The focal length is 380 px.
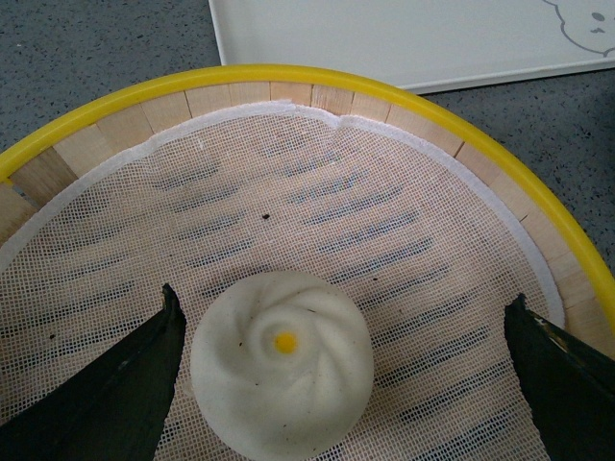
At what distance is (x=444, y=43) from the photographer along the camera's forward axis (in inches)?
10.50

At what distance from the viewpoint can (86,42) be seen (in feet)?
0.80

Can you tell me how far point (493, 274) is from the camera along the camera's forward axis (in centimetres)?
15.3

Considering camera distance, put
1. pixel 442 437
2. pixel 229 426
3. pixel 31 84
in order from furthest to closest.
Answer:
pixel 31 84, pixel 442 437, pixel 229 426

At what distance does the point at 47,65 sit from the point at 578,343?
29.5 cm

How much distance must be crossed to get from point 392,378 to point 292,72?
0.401ft

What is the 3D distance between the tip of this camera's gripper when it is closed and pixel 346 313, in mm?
17

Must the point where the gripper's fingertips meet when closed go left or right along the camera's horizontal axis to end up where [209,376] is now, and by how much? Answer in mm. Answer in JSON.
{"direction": "left", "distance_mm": 36}

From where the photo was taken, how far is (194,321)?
0.14m

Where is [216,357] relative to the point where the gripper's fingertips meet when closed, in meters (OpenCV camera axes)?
(-0.034, 0.013, 0.006)

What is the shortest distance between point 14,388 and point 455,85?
0.26 m

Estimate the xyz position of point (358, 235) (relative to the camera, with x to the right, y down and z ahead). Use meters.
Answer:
(0.022, 0.000, 0.161)

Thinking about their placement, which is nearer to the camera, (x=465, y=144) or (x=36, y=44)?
(x=465, y=144)

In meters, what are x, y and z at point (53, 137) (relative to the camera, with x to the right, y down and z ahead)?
(-0.088, -0.034, 0.132)

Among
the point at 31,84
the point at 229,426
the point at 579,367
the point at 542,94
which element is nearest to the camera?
the point at 579,367

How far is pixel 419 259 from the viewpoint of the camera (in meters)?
0.16

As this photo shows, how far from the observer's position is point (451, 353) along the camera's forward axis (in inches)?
5.51

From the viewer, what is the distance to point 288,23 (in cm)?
26.7

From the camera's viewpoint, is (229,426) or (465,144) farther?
(465,144)

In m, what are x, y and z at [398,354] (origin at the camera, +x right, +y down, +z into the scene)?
(0.033, 0.043, 0.139)

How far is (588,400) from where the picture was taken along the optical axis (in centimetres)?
7.2

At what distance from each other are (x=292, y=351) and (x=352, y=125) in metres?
0.10

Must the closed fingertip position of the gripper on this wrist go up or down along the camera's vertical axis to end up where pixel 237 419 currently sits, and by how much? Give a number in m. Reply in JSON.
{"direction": "down", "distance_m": 0.027}

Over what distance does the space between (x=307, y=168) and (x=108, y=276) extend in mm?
92

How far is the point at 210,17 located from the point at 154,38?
0.138ft

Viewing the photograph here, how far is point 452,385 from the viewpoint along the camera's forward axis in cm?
13.5
